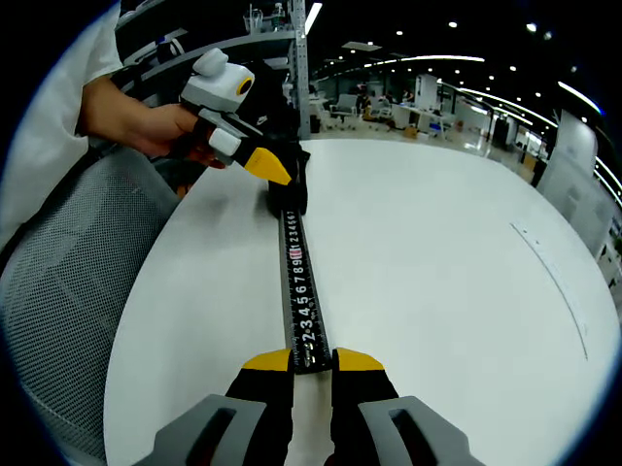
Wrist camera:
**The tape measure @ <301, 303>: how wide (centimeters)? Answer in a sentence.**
Edge to edge, the tape measure @ <301, 303> spans 2.4 centimeters.

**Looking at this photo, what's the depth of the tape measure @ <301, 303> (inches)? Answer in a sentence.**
The tape measure @ <301, 303> appears at a camera distance of 5.8 inches.

